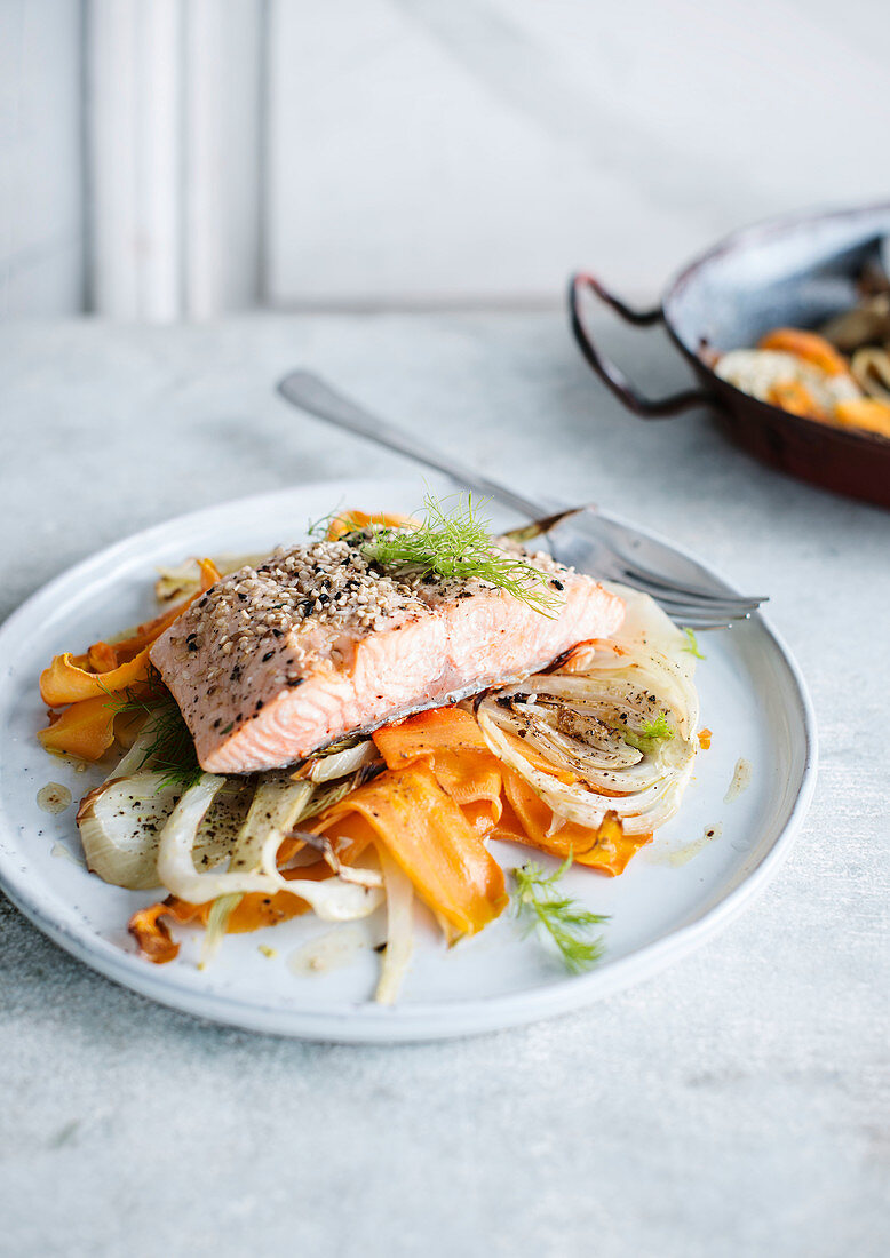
1. Work out how long the salmon fillet near (355,649) is.
1: 12.4 cm 2: 4.5 cm 3: 7.5 cm 4: 2.7 cm
1: 12.4 cm
2. If you measured the fennel frond garnish near (460,555) with a tape, what would you get along its longest side?
1: 11.5 cm 2: 5.6 cm 3: 23.6 cm
2: 5.6 cm
3. what is distance of the salmon fillet near (355,649) to the camera
1: 71.4 cm 2: 44.2 cm
2: 44.2 cm
